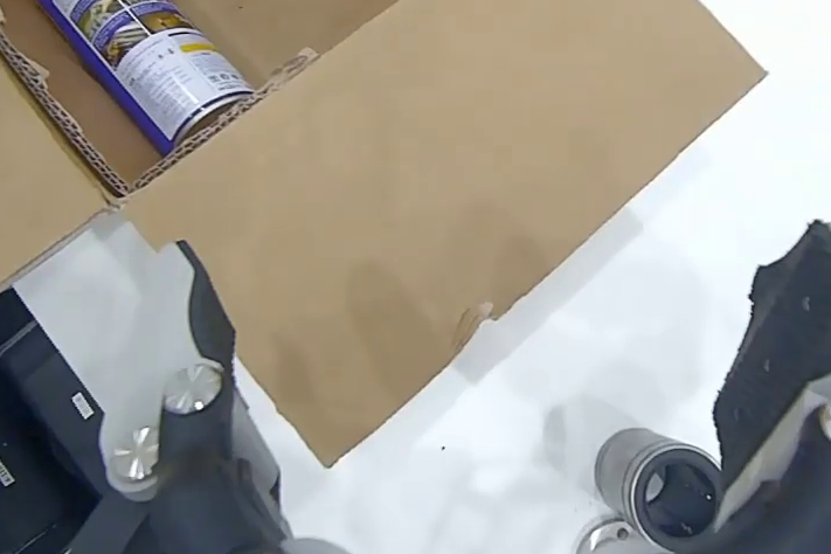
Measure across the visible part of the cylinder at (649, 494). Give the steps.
Physical size ≈ 4.9 cm
Edges: (627, 522), (690, 444)
Size in the image = √((690 - 627)² + (522 - 444)²) = 100 px
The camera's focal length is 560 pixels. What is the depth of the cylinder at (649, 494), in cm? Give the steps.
Depth = focal length × physical size / size in the image = 560 × 4.9 / 100 = 27.4 cm
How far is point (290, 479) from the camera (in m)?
0.326
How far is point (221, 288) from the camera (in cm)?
19.4
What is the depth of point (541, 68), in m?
0.218
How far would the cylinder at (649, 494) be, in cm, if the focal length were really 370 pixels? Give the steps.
Depth = focal length × physical size / size in the image = 370 × 4.9 / 100 = 18.1 cm
